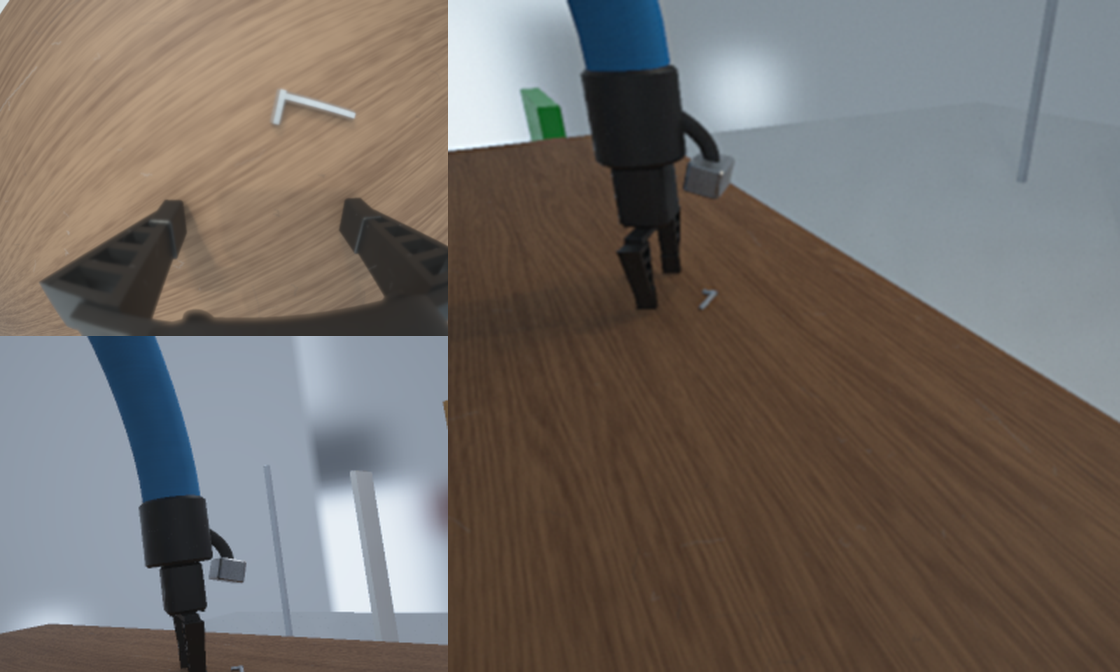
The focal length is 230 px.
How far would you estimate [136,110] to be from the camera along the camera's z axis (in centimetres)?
8.8

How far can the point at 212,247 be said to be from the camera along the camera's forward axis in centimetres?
10.4

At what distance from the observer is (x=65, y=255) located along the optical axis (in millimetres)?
114

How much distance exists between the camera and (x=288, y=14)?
0.07 metres

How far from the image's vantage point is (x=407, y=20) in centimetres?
6.7

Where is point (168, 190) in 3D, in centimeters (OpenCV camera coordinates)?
(-2.4, 0.9, 9.7)

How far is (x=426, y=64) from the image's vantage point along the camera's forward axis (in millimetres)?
72

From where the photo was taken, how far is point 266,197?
0.312ft

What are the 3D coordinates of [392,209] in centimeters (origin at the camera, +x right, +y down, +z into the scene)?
(8.5, 2.1, 9.4)

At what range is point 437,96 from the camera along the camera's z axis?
0.248 ft

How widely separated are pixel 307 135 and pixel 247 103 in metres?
0.03

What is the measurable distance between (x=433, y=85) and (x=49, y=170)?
201 millimetres

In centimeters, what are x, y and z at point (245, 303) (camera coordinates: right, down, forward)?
(1.1, 7.7, 11.4)

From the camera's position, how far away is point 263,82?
8.2 centimetres
